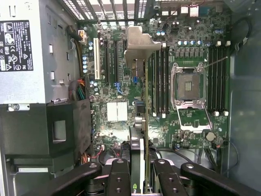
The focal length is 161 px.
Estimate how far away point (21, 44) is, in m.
0.21
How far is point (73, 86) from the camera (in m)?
0.29
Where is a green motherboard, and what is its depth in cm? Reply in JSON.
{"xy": [116, 87], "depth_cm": 35.5}
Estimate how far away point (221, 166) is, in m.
0.38
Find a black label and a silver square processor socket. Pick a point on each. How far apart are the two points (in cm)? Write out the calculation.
Black label: at (25, 52), depth: about 20.8 cm
Silver square processor socket: at (190, 83), depth: about 35.1 cm
Difference across the image: about 27.0 cm
Depth difference = 35.1 - 20.8 = 14.3 cm
Total distance = sqrt(difference across the image^2 + depth difference^2) = sqrt(27.0^2 + 14.3^2) = 30.6 cm
